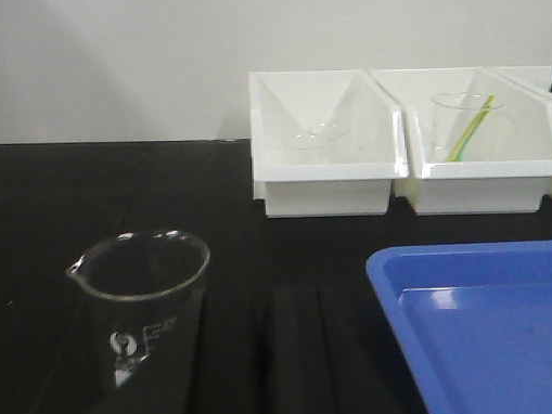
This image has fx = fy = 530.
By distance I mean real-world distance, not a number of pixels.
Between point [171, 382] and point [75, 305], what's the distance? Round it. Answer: about 40 cm
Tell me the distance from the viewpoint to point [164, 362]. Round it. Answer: about 9 cm
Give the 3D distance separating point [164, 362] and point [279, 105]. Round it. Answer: about 66 cm
